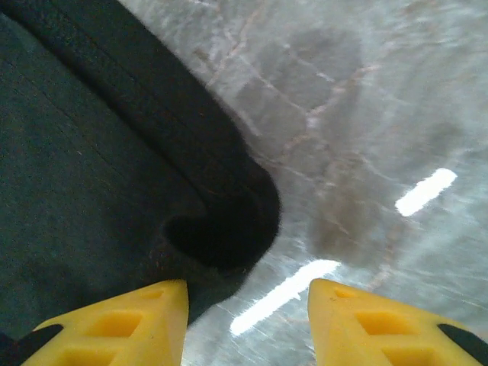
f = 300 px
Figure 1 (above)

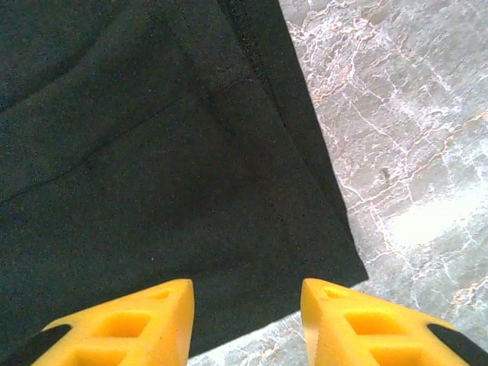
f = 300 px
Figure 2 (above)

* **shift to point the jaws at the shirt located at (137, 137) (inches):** left by 1.9, up by 1.3
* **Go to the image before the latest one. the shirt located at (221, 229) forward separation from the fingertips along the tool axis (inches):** 0.7
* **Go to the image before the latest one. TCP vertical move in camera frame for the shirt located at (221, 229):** up
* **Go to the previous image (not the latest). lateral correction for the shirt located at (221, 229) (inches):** left by 0.4
